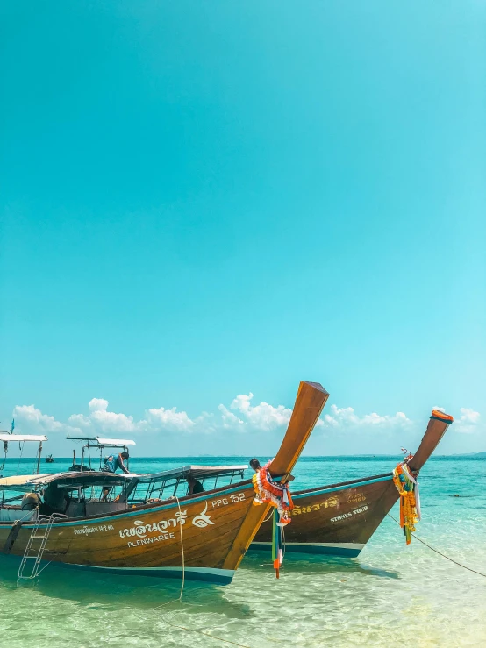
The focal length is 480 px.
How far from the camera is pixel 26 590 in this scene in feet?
33.3

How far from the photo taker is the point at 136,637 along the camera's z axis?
292 inches

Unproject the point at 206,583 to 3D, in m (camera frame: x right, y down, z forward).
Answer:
(-0.75, 5.34, 9.80)

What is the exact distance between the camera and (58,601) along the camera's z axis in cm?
925

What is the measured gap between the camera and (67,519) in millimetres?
10742

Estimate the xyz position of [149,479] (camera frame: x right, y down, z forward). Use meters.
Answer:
(-2.35, 3.91, 12.02)

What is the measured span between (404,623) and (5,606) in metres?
7.35

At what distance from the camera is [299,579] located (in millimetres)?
10625

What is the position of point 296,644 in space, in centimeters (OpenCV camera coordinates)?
(80, 476, 709)

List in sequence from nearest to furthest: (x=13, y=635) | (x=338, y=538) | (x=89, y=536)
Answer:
(x=13, y=635) < (x=89, y=536) < (x=338, y=538)

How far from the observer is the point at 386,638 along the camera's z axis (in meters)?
7.24

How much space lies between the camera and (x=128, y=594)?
9477mm

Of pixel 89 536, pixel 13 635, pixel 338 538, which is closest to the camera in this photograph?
pixel 13 635

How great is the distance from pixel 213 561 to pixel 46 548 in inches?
178

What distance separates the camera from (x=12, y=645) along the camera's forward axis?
7.26 metres

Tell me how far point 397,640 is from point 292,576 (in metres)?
4.01

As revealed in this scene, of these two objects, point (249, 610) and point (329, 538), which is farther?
point (329, 538)

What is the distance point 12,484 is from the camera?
12.6 m

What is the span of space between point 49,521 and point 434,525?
15.0 meters

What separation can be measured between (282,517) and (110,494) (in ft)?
24.1

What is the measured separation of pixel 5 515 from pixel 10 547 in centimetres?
212

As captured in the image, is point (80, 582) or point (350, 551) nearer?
point (80, 582)

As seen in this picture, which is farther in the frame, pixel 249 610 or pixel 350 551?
pixel 350 551
